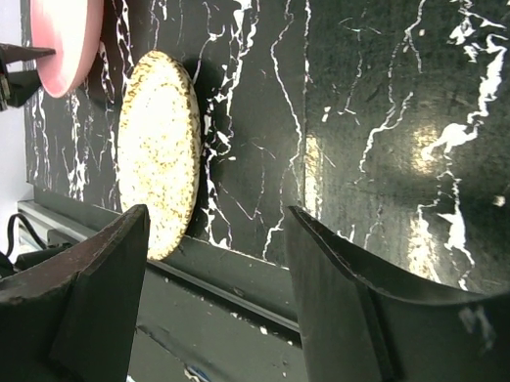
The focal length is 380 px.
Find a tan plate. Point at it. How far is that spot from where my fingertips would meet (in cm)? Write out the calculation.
Where the fingertips would meet: pixel (216, 216), depth ≈ 14.9 cm
Tan plate: pixel (160, 120), depth ≈ 31.5 cm
Ahead = object depth − fingertip depth = 31.5 − 14.9 = 16.6 cm
Right of the fingertips ≈ -4.8 cm
Down from the fingertips ≈ -5.7 cm
Distance = √(ahead² + right² + down²) = √(16.6² + (-4.8)² + (-5.7)²) = 18.2 cm
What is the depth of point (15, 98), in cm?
44.9
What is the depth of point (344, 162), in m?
0.195
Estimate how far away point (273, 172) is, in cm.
23.1
